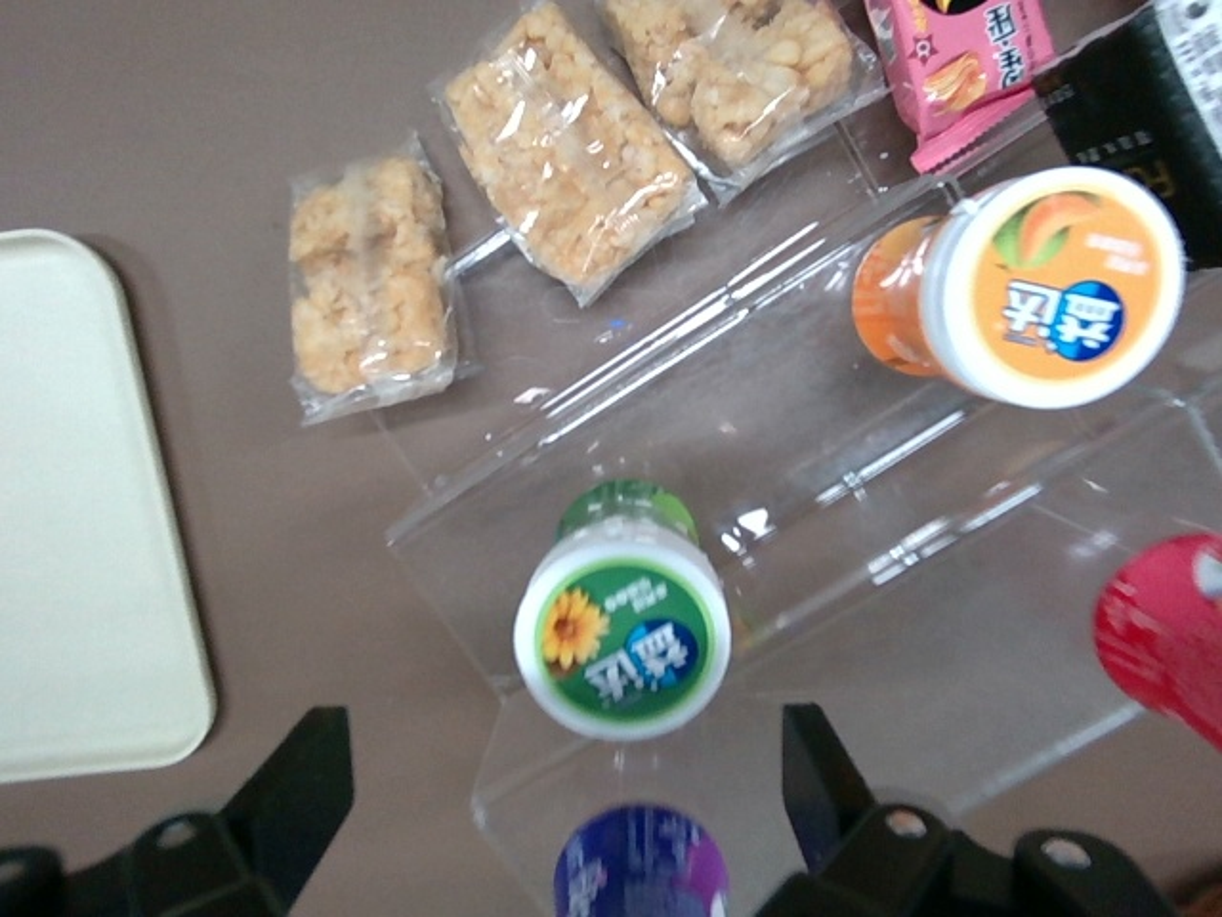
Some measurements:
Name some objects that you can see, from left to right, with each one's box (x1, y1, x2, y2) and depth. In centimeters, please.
- white tray: [0, 229, 214, 781]; 37.3 cm
- wrapped puffed rice snack: [288, 138, 460, 424]; 29.1 cm
- clear plastic display stand: [382, 99, 1222, 915]; 31.4 cm
- wrapped puffed rice snack: [437, 2, 705, 306]; 29.0 cm
- wrapped puffed rice snack: [598, 0, 886, 204]; 27.0 cm
- orange gum bottle: [853, 166, 1184, 409]; 16.6 cm
- pink snack package: [867, 0, 1054, 172]; 25.7 cm

